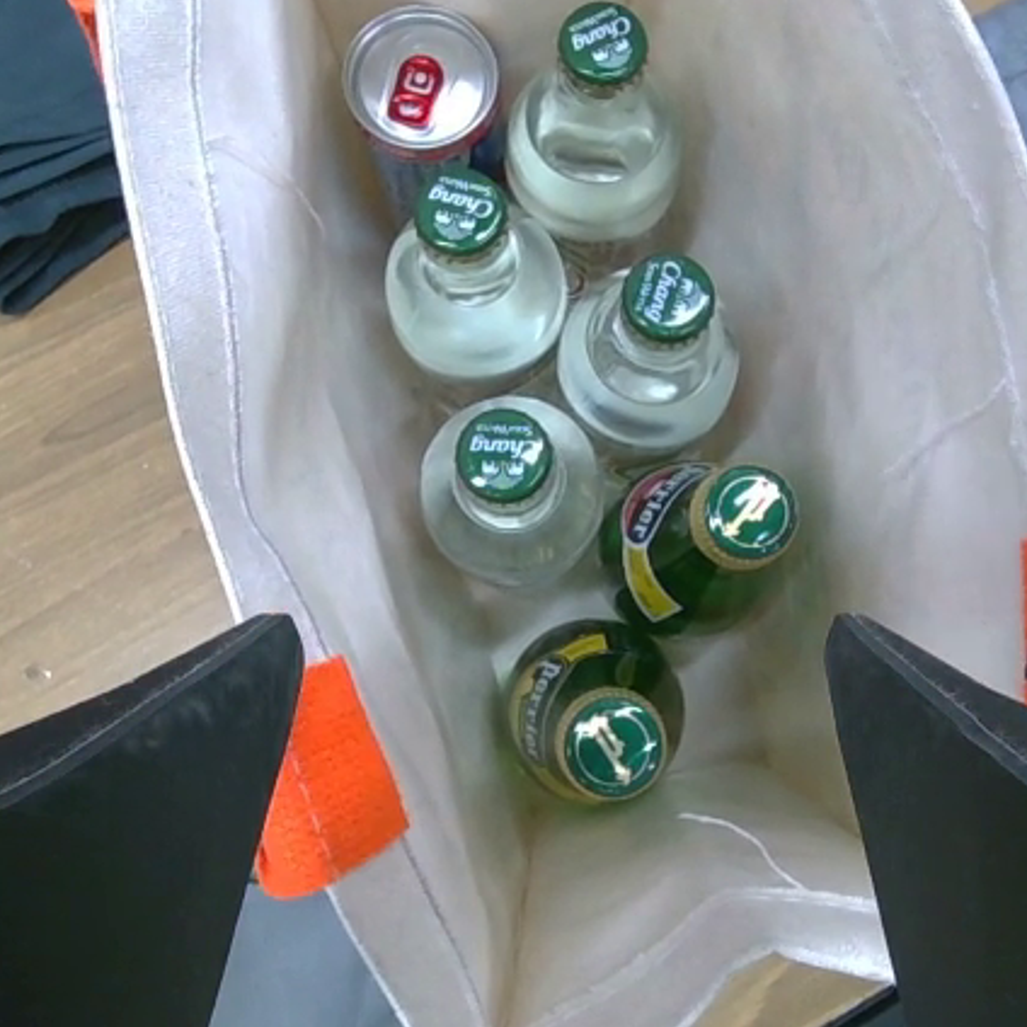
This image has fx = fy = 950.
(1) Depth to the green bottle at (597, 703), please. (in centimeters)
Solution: 24.2 centimeters
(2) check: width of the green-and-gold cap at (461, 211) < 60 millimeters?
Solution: Yes
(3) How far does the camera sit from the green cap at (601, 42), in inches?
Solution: 11.1 inches
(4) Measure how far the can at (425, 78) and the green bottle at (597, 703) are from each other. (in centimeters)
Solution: 21.6 centimeters
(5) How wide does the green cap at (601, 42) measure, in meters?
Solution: 0.027 meters
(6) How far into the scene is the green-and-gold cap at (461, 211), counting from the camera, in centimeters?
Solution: 27.4 centimeters
